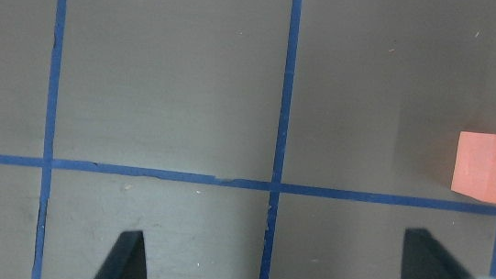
| lateral correction for the orange block near (490, 174) (centimetres; positive means right) | 21 |
| the orange block near (490, 174) distance from viewpoint (centimetres) | 39 |
